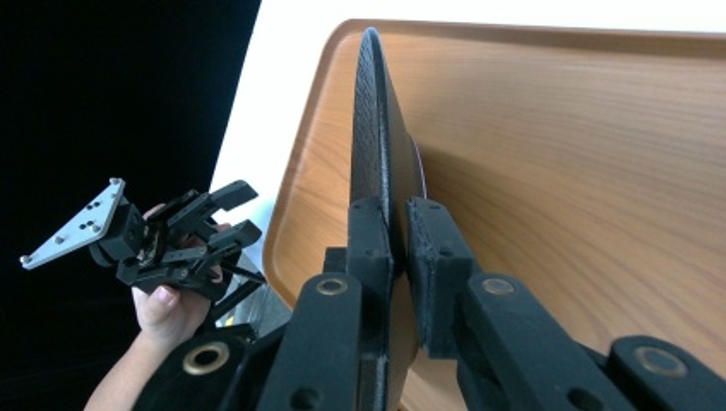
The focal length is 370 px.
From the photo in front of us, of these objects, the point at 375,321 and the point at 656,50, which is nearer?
the point at 375,321

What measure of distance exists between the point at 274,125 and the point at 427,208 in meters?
0.351

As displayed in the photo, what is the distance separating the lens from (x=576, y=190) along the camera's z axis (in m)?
0.196

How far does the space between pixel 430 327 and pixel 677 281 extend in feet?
0.494

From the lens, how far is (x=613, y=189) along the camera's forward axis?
184 millimetres

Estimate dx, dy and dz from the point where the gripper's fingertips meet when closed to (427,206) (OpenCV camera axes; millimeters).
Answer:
(10, -6, -6)

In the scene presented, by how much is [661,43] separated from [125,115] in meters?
0.722

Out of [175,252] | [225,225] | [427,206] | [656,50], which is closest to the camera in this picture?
[427,206]

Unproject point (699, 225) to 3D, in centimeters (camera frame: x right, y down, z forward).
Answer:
(14.6, 0.9, 16.0)

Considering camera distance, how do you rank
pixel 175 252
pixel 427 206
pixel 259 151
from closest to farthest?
1. pixel 427 206
2. pixel 175 252
3. pixel 259 151

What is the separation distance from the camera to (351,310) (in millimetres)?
65

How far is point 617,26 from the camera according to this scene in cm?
19.2

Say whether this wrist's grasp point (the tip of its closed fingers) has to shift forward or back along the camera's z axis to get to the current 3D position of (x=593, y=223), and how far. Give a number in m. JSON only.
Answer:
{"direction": "forward", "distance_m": 0.076}

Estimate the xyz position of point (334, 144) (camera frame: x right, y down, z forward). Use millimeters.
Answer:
(-25, -55, 343)

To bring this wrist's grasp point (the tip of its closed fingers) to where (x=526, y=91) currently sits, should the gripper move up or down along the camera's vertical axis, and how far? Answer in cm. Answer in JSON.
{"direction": "up", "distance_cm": 7.4}

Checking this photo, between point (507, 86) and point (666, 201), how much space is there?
10.6 centimetres

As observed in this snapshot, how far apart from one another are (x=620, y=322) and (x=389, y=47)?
0.812 feet

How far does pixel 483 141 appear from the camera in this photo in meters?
0.236

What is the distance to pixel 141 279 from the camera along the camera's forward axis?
31.9 cm

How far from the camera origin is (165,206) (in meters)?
0.367

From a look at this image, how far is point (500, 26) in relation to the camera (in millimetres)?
227

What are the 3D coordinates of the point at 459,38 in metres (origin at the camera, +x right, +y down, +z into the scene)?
(0.067, -0.114, 0.255)

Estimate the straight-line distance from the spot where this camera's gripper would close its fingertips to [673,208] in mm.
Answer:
142

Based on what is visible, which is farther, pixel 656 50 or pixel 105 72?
pixel 105 72

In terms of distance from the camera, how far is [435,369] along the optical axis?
247mm

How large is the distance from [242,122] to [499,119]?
350mm

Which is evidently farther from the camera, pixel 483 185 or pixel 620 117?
pixel 483 185
